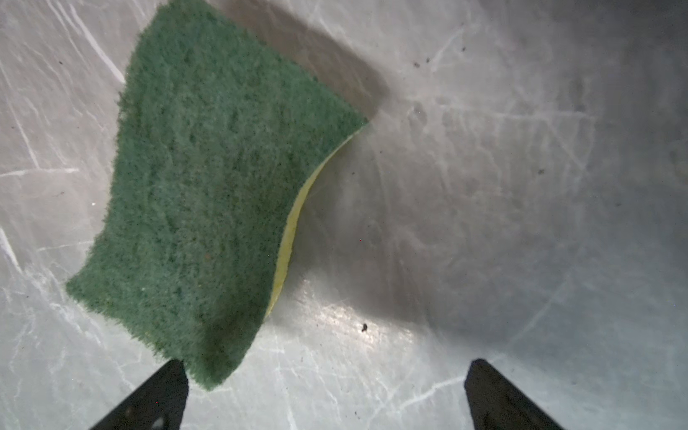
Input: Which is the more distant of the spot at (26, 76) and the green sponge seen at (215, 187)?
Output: The spot at (26, 76).
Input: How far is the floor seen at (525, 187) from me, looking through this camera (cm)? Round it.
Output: 10 centimeters.
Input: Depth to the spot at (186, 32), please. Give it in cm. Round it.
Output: 8 centimeters.
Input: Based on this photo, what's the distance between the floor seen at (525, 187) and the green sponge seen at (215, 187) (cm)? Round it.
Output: 11 centimeters.
